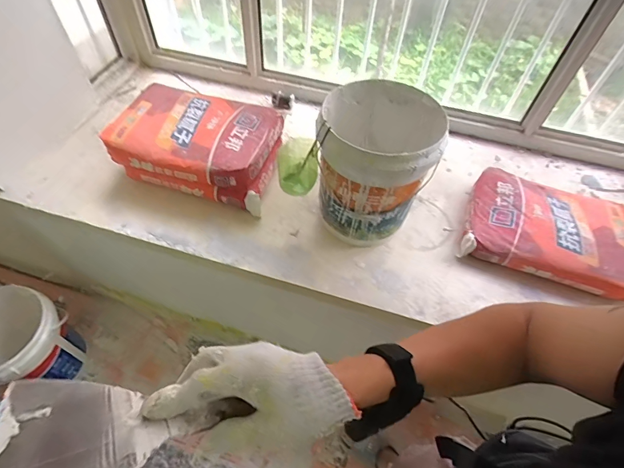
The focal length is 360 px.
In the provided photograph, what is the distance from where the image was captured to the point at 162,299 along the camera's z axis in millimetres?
1486

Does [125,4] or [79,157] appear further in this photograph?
[125,4]

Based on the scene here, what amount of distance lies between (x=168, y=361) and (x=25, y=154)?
87.5 centimetres

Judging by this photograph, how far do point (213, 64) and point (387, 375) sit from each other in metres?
1.529

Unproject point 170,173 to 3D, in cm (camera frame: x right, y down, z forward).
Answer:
(-40.2, -17.3, 102.9)

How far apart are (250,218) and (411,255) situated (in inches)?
19.21

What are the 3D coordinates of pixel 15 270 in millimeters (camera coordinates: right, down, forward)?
(-1364, 167, 1658)

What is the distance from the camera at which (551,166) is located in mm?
1333

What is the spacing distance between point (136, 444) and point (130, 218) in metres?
0.915

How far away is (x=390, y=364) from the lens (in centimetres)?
32.6

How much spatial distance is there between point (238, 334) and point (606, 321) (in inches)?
54.51

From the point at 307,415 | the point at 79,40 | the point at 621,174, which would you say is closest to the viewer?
the point at 307,415

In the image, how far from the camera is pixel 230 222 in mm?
1101

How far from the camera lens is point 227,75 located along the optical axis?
1504mm

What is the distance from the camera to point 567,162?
52.90 inches

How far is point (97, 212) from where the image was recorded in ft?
3.523

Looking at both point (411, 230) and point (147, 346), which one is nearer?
point (411, 230)

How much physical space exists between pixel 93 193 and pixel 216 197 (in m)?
0.401

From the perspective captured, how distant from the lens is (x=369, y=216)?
915mm

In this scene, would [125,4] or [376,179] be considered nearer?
[376,179]

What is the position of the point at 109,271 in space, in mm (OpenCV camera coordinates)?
(-794, 149, 1419)

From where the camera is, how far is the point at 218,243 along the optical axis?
1.024 metres

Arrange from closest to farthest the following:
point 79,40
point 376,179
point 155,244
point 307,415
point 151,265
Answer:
point 307,415 → point 376,179 → point 155,244 → point 151,265 → point 79,40
